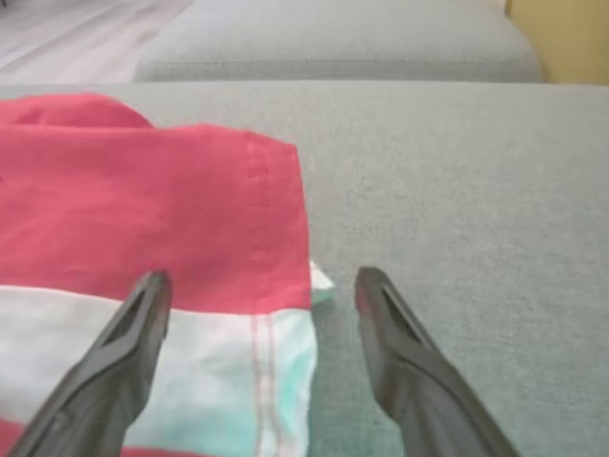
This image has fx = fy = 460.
depth of point column 533, row 375
I need it in centimetres. A rough figure will do. Don't use digits. Seventeen centimetres.
I want to know how far point column 338, row 2 is from the camera. I need it in centimetres. A rough figure will do. Don't use digits. Seventy centimetres.
Between the grey fabric sofa at column 589, row 247 and point column 379, row 22, what's the distance? I need it in centimetres. A rough figure will do. Don't use digits. Fifty-one centimetres.
How far does the grey fabric sofa at column 589, row 247 lie from the point of view of this shot? I need it in centimetres. A rough figure will do. Don't use digits. Twenty-two centimetres.
